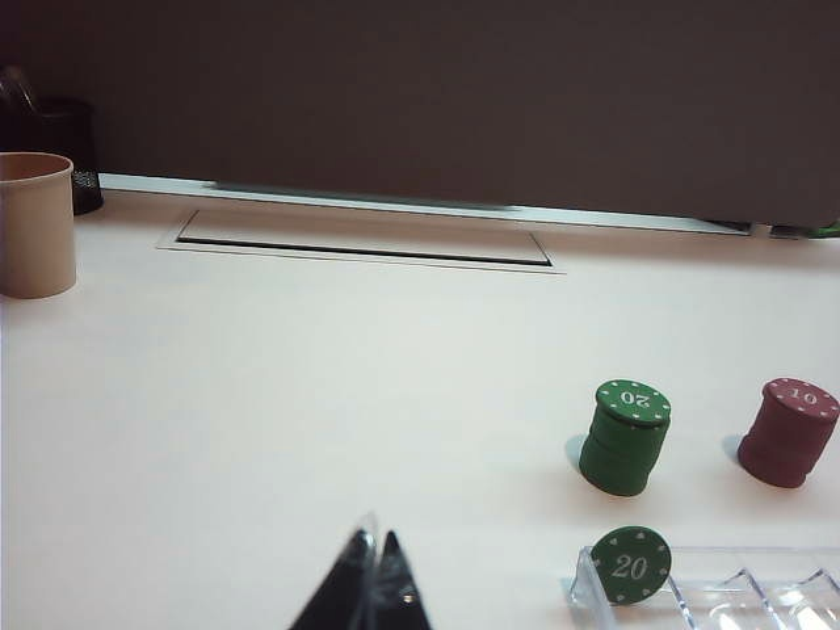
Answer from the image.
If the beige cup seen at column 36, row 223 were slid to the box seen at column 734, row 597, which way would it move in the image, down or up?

down

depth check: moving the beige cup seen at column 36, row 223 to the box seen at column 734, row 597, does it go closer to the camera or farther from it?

closer

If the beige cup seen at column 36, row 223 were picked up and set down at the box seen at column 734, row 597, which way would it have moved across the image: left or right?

right

